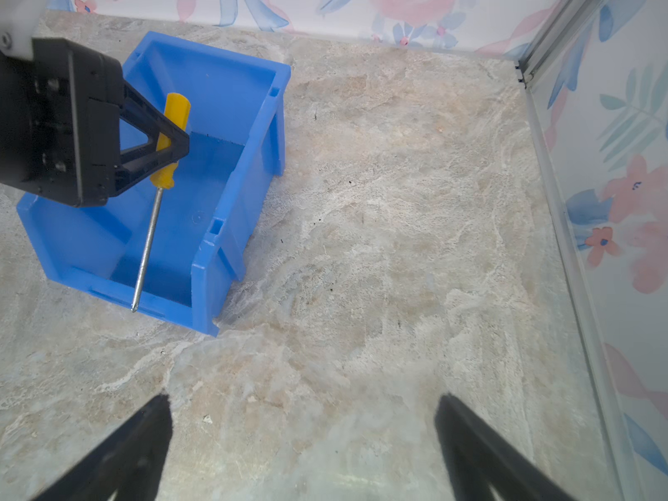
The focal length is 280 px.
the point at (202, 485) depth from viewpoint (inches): 9.2
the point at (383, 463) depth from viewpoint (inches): 10.2
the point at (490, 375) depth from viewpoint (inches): 11.7
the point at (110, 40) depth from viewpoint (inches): 16.2
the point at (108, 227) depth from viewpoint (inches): 10.4
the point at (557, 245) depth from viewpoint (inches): 14.4
